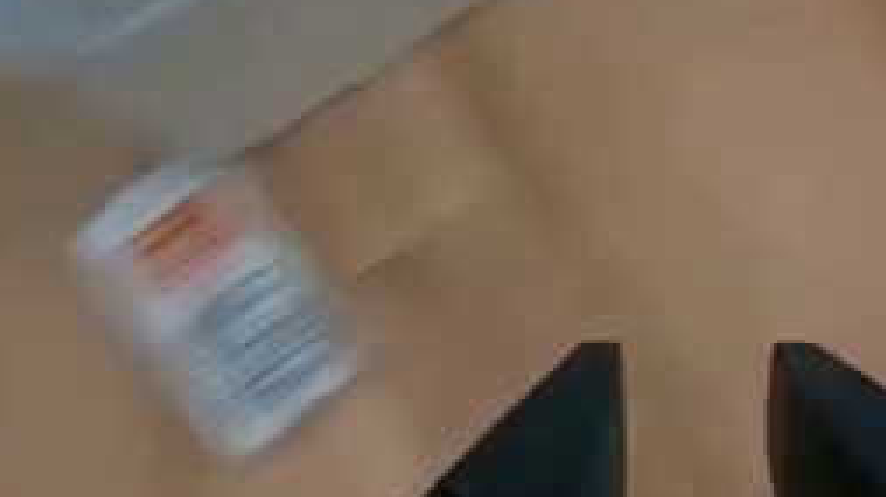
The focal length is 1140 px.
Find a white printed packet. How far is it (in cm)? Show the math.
Position in the image: (197, 271)
Opposite edges: (132, 187), (308, 415)
Span in the image = √((308 - 132)² + (415 - 187)²) = 288 px
Actual span ≈ 6.0 cm
Depth = focal length · actual span / span in the image = 1140 · 6.0 / 288 = 23.8 cm
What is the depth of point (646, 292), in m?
0.236
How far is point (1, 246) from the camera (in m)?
0.230
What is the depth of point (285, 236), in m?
0.234
